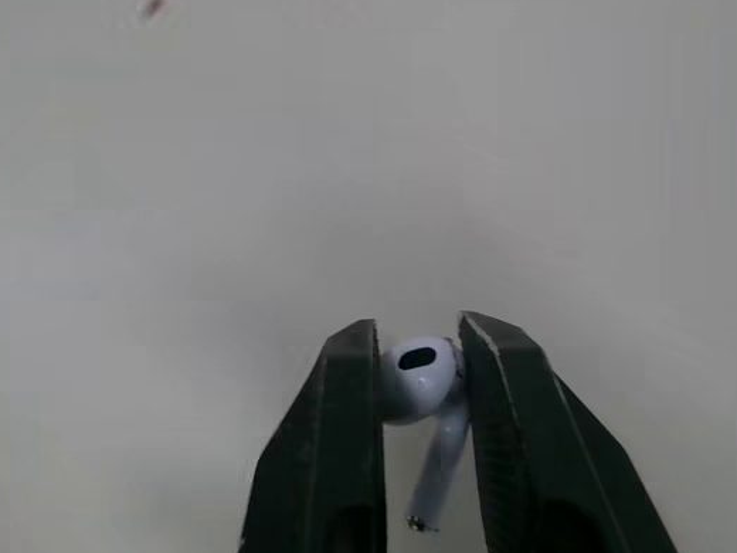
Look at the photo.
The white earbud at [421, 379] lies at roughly 8.7 cm from the camera.
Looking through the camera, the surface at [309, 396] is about 7.4 cm away.
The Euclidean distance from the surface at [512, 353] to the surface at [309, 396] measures 2.8 cm.
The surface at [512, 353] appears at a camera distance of 7.6 cm.
